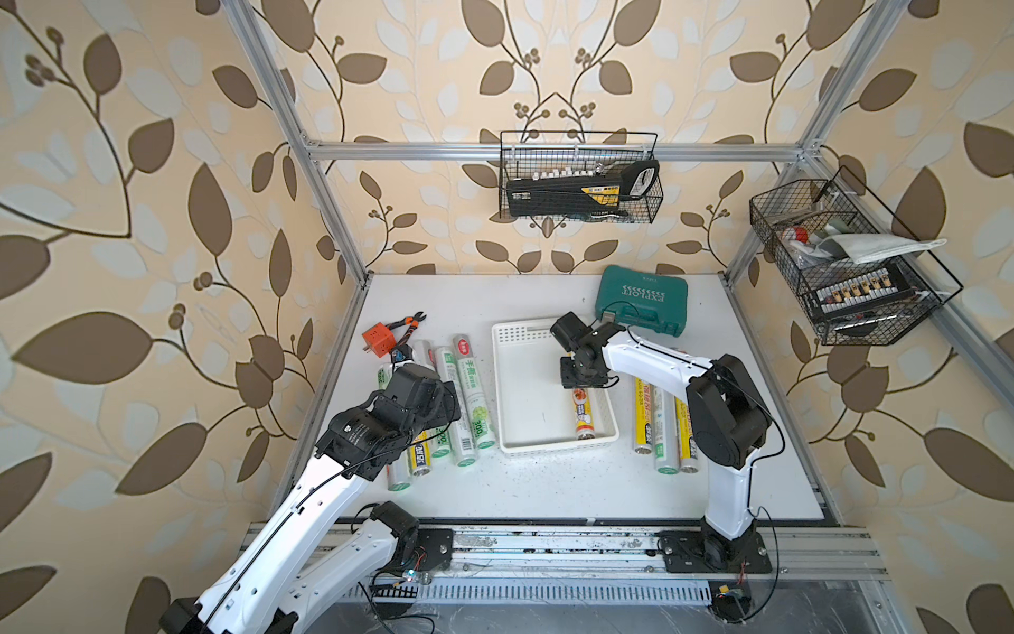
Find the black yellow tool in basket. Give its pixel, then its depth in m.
(596, 190), 0.824 m
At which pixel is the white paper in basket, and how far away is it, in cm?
(859, 248), 64.5 cm
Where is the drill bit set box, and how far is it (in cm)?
(866, 291), 67.6 cm
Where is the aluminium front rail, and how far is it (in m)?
(542, 551), 0.764 m
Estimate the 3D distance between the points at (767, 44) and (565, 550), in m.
1.082
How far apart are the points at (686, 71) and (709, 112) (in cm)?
11.6
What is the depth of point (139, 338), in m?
0.565
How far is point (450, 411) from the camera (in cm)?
66.7
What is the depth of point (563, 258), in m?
1.212
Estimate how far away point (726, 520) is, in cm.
62.2
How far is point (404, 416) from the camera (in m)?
0.518
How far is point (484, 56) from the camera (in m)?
0.796
